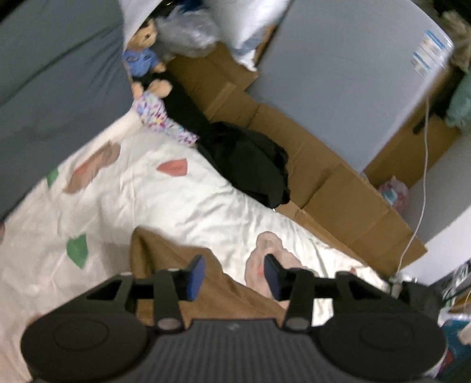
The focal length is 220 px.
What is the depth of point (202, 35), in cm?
43.6
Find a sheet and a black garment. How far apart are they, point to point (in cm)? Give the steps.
Sheet: pixel (64, 242), depth ~ 33.5 cm
Black garment: pixel (246, 157), depth ~ 57.3 cm
Gap in the image plane ~ 42.3 cm
Depth gap = 57.3 - 33.5 = 23.8 cm
Total distance = sqrt(gap in the image plane**2 + depth gap**2) = sqrt(42.3**2 + 23.8**2) = 48.5 cm
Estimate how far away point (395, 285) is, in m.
0.595
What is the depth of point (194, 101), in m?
0.665
